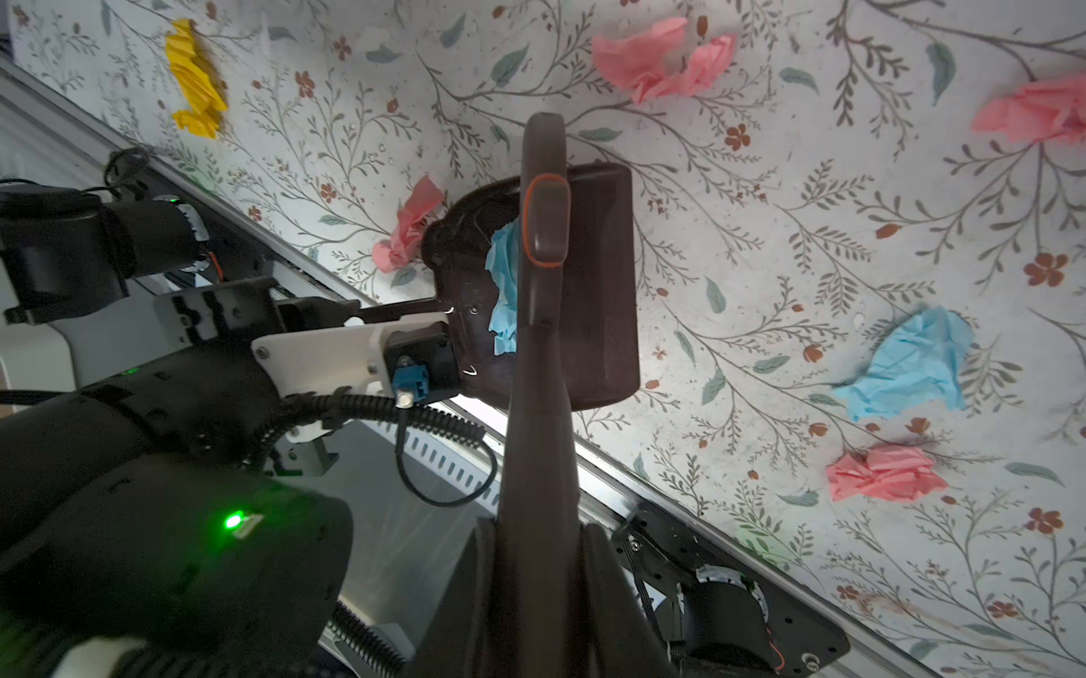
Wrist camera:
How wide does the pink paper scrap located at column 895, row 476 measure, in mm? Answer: Just about 35 mm.
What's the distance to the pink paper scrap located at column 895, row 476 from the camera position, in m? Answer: It's 0.254 m away.
